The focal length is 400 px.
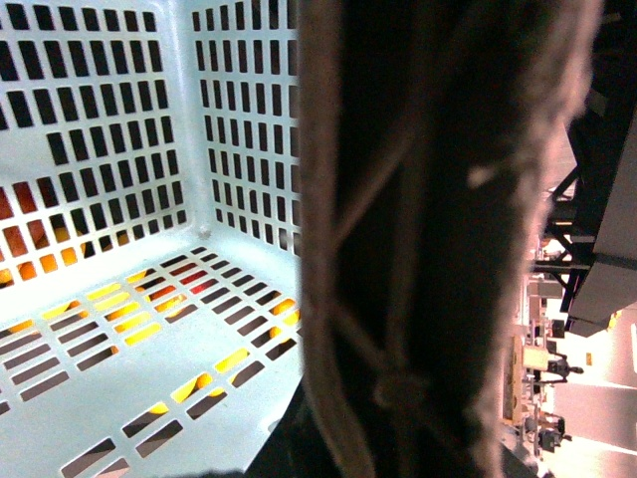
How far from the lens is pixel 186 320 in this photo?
0.28m

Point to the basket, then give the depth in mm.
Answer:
[99,119], 269 mm

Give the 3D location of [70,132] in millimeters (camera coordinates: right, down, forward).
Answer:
(-163, -74, 260)

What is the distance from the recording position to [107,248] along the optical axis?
0.31 meters

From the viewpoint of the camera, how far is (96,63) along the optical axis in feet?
0.84

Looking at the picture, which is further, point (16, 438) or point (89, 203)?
point (89, 203)

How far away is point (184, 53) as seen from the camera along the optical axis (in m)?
0.29

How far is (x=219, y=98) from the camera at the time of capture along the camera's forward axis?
0.29m

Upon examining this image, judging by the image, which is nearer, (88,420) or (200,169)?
(88,420)

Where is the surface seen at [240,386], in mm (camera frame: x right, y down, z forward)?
(-46, 85, 236)

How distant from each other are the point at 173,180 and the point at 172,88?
0.240 feet

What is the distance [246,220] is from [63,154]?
0.14 metres

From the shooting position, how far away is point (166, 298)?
29.4 centimetres

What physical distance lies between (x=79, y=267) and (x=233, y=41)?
0.650 feet

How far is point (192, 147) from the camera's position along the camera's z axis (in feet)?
1.07

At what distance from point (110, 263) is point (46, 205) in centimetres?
6.5

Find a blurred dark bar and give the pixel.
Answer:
[427, 239]

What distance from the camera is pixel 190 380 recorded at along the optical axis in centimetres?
24.0
